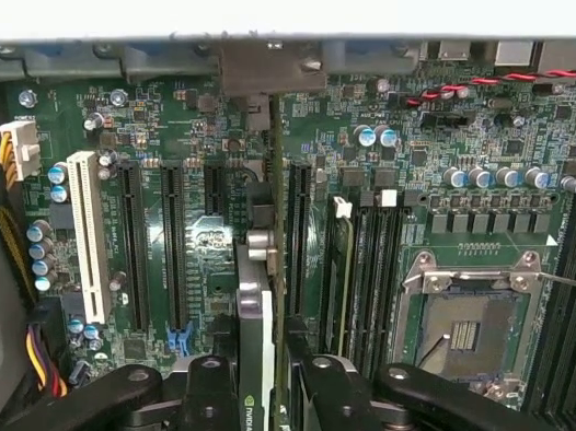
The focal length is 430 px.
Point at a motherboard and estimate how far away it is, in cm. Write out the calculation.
Position in the image: (423, 208)
Endpoints: (26, 211), (566, 238)
Apparent size = √((566 − 26)² + (238 − 211)²) = 541 px
Physical size ≈ 27.7 cm
Distance from the camera = focal length × physical size ÷ apparent size = 430 × 27.7 ÷ 541 = 22.0 cm
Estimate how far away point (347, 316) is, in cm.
23.0
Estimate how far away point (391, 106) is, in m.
0.20
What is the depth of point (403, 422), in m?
0.09
